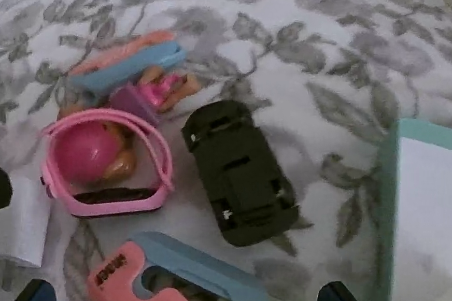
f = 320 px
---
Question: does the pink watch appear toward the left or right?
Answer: left

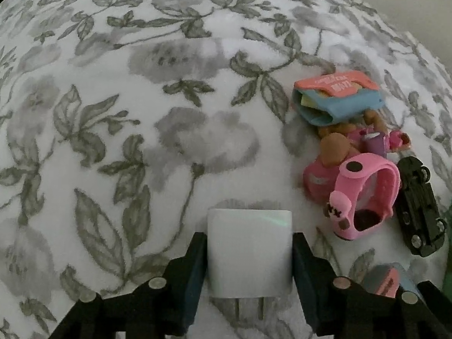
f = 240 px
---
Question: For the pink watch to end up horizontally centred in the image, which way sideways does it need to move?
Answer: left

